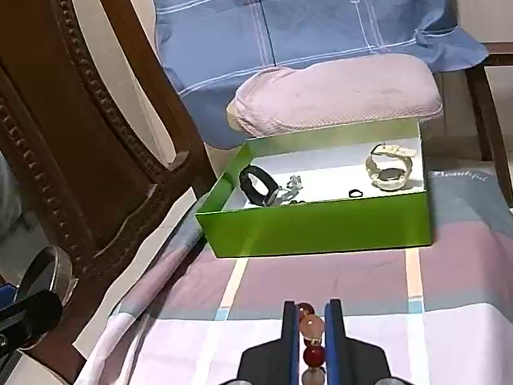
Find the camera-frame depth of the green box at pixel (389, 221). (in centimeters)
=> roughly 42.3 cm
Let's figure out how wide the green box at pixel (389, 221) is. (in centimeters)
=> roughly 30.4 cm
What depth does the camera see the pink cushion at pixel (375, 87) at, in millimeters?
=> roughly 687 mm
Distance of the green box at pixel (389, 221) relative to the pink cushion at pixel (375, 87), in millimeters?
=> roughly 356 mm
